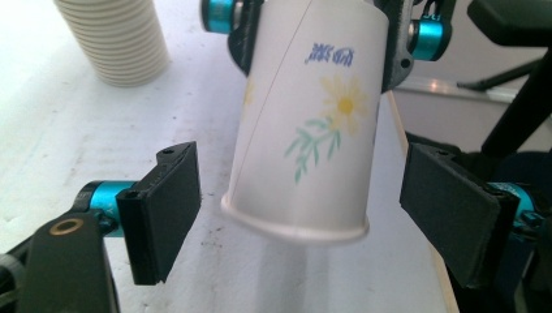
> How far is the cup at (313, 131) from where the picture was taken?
9.5cm.
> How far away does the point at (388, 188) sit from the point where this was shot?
21.7cm.
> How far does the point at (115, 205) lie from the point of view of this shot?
7.8cm.
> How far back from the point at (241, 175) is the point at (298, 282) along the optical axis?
7.1cm.
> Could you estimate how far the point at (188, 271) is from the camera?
17.6cm.
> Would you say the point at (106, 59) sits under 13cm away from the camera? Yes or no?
No.
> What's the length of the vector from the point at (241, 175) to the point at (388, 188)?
15.2cm.
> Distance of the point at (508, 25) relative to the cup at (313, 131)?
32.3cm.
